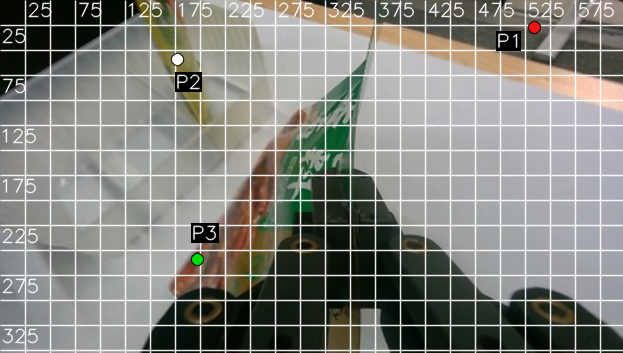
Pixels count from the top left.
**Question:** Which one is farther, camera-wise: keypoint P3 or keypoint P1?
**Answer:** keypoint P1

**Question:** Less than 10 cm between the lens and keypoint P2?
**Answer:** no

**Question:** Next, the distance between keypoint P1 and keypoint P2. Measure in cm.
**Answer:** 157.1 cm

